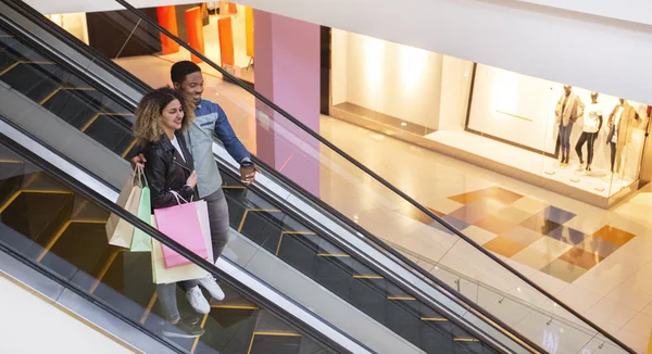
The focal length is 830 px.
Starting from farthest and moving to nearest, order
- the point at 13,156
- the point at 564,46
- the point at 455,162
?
the point at 455,162 > the point at 564,46 > the point at 13,156

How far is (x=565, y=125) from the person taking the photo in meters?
13.6

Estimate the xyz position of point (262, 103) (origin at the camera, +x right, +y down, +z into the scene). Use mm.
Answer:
(-689, -795, 8945)

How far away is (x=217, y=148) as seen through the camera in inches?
295

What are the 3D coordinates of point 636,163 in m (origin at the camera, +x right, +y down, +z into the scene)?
(5.10, -0.22, 13.55)

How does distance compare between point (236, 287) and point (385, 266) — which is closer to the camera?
point (236, 287)

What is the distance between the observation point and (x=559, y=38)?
6.62 m

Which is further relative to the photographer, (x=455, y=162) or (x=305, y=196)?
(x=455, y=162)

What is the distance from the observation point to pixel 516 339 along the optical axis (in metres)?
8.15

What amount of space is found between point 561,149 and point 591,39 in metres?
7.75

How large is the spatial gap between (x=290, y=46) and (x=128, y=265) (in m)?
6.19

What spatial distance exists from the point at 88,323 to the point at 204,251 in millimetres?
812

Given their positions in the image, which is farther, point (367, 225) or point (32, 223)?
point (367, 225)

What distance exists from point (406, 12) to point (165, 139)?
11.8ft

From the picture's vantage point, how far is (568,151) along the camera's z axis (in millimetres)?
13812

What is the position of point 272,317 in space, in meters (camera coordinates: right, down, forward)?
(-0.31, 0.82, 4.79)

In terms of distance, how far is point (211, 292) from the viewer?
4.81 metres

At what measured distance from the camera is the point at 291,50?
34.7 feet

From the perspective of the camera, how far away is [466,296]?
809 cm

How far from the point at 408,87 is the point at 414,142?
1.12 metres

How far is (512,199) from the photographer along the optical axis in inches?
526

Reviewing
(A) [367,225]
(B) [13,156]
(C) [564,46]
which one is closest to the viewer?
(B) [13,156]

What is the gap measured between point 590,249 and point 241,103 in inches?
216
